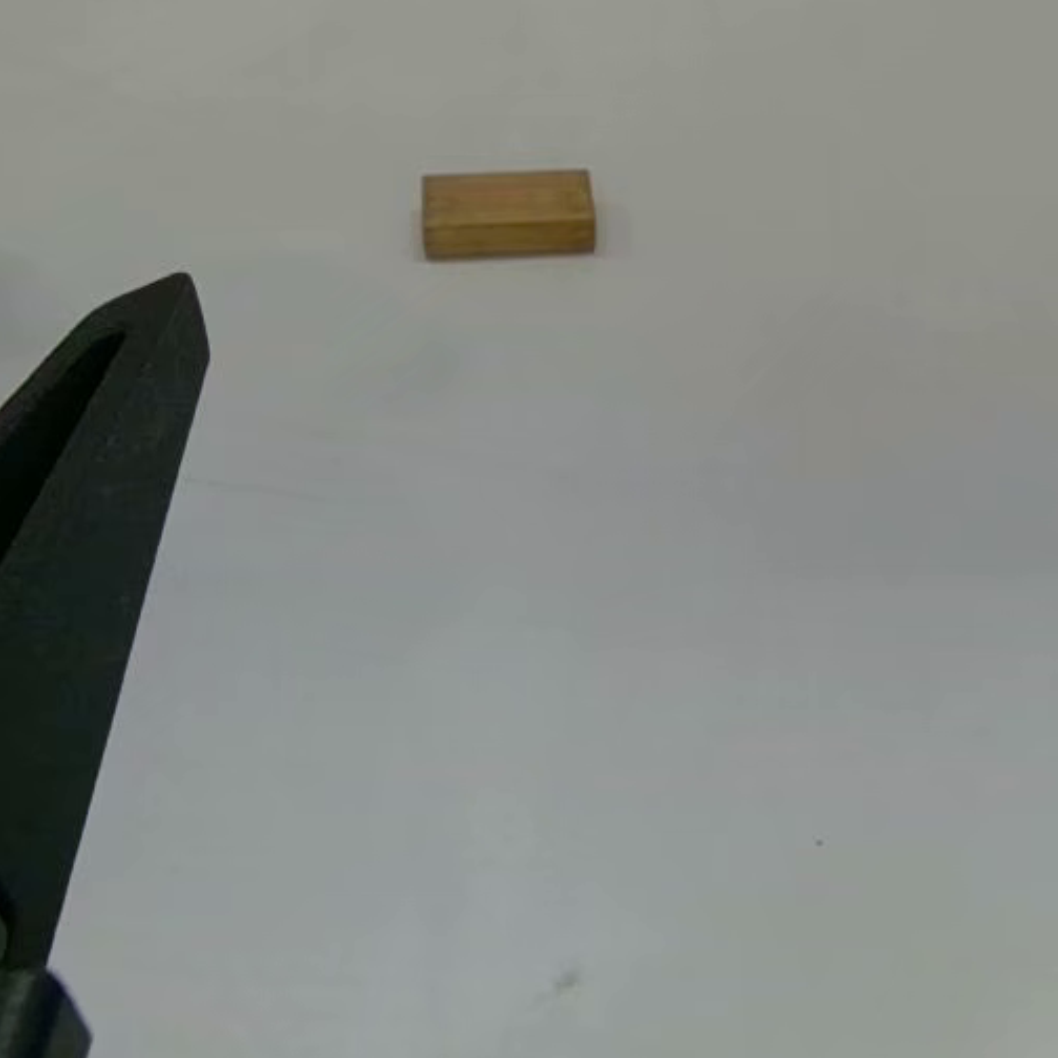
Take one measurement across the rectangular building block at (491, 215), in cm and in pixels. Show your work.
True size ≈ 5.8 cm
Edge pixels: (421, 219), (595, 211)
Size in pixels = √((595 − 421)² + (219 − 211)²) = 174 px
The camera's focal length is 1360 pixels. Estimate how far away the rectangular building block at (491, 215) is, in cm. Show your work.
Depth = focal length × true size / size in pixels = 1360 × 5.8 / 174 = 45.3 cm
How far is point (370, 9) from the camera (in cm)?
57.1
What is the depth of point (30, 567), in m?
0.086
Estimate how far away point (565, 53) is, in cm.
54.5
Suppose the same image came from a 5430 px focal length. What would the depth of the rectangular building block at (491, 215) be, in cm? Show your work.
Depth = focal length × true size / size in pixels = 5430 × 5.8 / 174 = 181.0 cm
